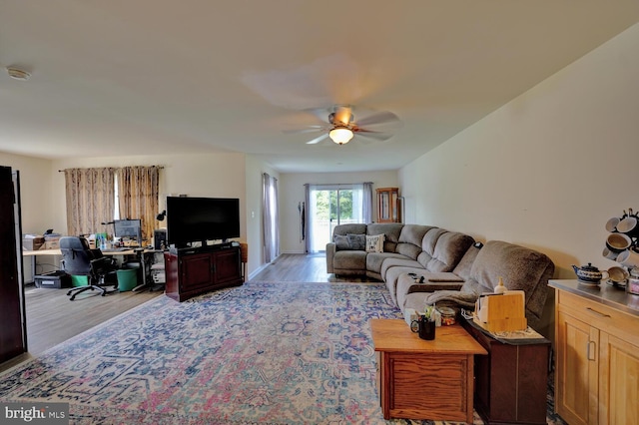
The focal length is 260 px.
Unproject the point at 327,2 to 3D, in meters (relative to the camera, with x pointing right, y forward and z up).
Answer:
(0.04, 1.33, 1.07)

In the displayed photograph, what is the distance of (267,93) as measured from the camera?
2371 millimetres

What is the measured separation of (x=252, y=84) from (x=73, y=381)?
2762 millimetres

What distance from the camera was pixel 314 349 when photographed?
8.10 ft

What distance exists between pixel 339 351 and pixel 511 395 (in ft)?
4.30

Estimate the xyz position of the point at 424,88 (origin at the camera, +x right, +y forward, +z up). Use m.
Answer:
(0.93, 2.31, 1.10)

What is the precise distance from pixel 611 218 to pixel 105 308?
5277 mm

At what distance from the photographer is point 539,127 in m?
2.25

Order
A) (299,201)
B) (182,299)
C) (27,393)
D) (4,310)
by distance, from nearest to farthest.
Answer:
(27,393) → (4,310) → (182,299) → (299,201)

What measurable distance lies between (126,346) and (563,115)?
4.32 m

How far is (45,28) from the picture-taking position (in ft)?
4.92

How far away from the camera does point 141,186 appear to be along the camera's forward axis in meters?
5.00

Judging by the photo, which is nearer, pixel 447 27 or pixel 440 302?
pixel 447 27

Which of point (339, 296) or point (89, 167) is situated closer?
point (339, 296)

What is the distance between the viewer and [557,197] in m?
2.07

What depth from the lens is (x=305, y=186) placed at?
7.88m

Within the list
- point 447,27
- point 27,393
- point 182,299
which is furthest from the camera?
point 182,299

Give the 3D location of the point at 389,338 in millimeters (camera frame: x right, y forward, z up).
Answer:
(461, 1718, -828)

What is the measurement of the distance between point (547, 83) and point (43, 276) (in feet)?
24.6

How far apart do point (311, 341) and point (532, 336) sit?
1804mm

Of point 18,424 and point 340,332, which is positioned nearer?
point 18,424

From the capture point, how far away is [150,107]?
105 inches

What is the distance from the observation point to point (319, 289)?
14.1 feet
